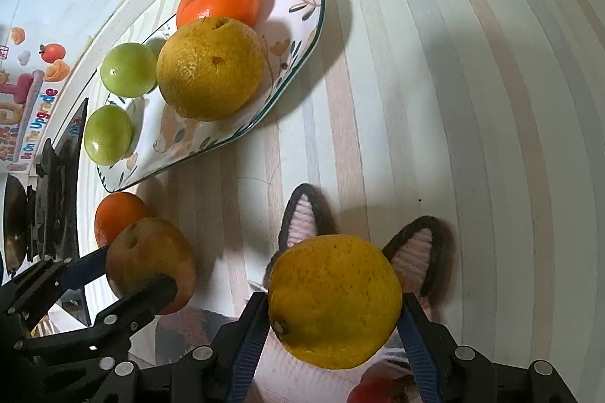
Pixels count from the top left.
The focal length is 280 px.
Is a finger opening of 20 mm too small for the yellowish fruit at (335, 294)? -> yep
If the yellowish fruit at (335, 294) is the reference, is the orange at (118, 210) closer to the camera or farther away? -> farther
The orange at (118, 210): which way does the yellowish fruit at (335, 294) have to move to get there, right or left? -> left
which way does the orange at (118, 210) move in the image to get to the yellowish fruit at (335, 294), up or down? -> down
